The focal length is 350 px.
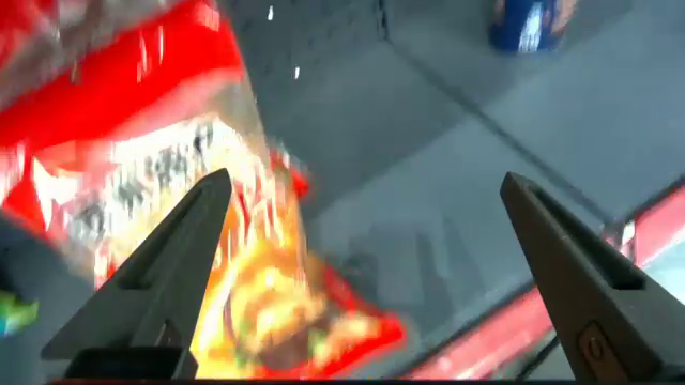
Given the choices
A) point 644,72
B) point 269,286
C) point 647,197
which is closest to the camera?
point 269,286

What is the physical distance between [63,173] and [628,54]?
0.446m

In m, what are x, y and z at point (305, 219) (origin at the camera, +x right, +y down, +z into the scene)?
(-0.032, 0.016, 0.305)

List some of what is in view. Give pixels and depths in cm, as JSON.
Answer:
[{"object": "red bag", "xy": [150, 159], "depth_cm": 20.9}]

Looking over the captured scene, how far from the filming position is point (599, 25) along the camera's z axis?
33.8 cm

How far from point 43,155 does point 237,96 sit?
11.6 cm

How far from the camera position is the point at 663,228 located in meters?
0.249

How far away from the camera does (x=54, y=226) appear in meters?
0.212

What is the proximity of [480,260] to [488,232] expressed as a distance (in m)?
0.023

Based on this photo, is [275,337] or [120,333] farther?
[275,337]

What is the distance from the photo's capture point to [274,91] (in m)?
0.379

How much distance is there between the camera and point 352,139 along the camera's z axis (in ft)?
1.107

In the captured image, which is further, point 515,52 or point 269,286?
point 515,52

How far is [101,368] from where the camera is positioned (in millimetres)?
62

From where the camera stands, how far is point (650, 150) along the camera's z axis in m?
0.263

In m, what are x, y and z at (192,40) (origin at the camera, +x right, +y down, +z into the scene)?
(-0.097, -0.104, 0.227)

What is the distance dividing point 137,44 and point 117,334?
0.219m

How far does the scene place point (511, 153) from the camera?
291 mm
